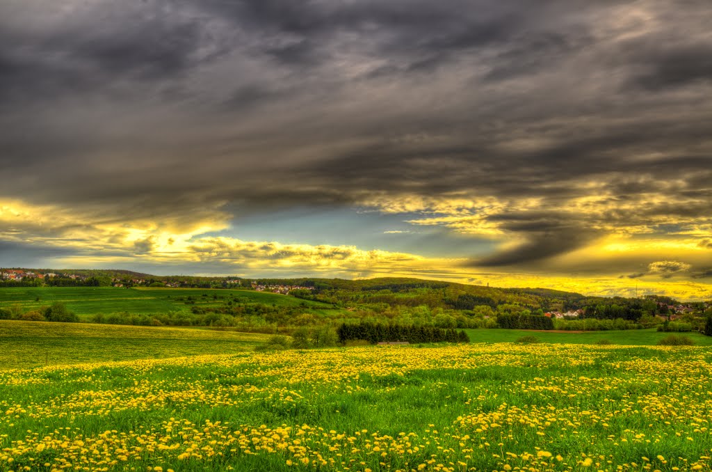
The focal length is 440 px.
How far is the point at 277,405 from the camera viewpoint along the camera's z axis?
11.9 m

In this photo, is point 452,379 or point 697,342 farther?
point 697,342

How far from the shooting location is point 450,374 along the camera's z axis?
1808 centimetres

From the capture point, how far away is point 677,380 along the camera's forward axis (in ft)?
53.0

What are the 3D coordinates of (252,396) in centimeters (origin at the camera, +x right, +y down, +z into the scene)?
(-330, 512, 1398)

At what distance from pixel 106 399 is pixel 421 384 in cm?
1063

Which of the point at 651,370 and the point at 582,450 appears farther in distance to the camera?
the point at 651,370

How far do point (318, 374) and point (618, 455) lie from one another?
12.1 metres

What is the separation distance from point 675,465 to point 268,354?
30331mm

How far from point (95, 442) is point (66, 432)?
5.62ft

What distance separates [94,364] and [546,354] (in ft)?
96.2

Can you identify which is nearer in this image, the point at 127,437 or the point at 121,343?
the point at 127,437

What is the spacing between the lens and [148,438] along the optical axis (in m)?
8.91

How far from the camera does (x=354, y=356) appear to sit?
2816cm

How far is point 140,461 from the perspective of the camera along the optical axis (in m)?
7.88

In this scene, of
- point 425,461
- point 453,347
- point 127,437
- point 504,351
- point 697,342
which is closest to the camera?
point 425,461

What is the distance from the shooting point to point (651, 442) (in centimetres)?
865

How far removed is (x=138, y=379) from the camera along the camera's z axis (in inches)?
758

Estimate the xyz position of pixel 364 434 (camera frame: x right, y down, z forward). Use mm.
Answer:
(190, 4327, 9562)

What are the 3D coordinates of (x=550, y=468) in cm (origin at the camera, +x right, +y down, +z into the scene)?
(331, 395, 745)

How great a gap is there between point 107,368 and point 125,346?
5690 cm

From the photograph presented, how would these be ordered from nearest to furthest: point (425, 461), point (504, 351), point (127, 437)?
1. point (425, 461)
2. point (127, 437)
3. point (504, 351)

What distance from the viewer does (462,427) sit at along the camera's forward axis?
9.95m
